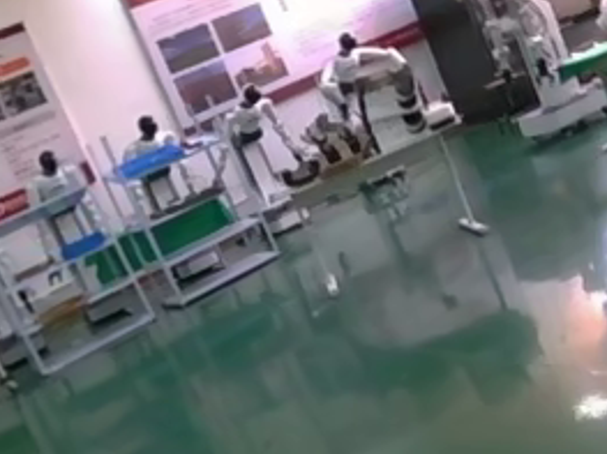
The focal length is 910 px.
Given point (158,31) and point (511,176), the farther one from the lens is point (158,31).
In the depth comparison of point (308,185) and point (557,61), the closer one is point (308,185).
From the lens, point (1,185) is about 7.32 m away.
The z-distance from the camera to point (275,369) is 4.30 m.
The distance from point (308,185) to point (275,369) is 1.20 m.
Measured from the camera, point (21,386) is 6.15 m away.
